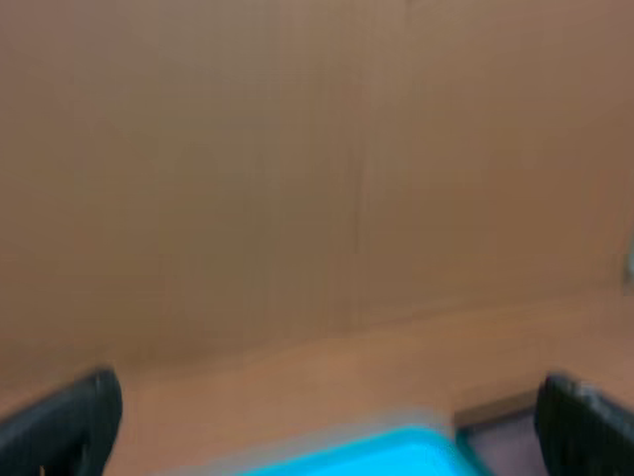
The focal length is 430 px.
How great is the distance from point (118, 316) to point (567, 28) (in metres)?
0.79

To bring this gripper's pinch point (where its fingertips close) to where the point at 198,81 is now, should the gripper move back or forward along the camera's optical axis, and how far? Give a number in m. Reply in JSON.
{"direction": "forward", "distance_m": 0.416}

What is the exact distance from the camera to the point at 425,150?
25.74 inches

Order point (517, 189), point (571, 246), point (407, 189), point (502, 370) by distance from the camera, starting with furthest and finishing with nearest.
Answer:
point (571, 246) > point (517, 189) > point (407, 189) > point (502, 370)

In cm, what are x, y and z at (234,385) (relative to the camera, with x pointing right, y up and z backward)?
(-10.9, -19.5, -56.9)

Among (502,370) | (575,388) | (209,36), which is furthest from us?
(502,370)

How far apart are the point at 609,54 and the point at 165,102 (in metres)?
0.69

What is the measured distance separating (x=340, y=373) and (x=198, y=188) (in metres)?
0.32

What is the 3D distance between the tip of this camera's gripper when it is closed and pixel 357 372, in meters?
0.53

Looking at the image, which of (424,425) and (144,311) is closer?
(424,425)

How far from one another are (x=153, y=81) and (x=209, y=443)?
41.7 cm

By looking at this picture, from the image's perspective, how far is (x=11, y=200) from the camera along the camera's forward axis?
0.51m

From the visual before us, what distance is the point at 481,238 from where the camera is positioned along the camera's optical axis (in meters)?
0.78

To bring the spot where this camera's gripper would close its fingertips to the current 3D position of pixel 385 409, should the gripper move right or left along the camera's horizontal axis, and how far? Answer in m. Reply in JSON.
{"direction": "right", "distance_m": 0.084}

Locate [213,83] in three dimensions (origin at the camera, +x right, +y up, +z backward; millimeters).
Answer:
(-124, 185, -518)

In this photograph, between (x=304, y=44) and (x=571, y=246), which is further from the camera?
(x=571, y=246)

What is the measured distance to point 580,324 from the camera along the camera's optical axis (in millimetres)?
723

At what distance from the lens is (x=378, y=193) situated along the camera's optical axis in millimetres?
662

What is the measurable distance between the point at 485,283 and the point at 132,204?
0.65m

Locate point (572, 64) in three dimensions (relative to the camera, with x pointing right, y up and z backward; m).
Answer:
(0.408, 0.278, -0.667)

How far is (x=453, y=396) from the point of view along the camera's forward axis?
1.846 feet

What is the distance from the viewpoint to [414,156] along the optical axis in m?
0.65

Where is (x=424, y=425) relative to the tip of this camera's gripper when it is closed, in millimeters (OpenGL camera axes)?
(129, -194, -421)

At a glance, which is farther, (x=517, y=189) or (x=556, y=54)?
(x=517, y=189)

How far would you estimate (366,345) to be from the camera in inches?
25.79

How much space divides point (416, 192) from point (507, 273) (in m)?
0.31

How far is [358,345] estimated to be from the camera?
65.4 cm
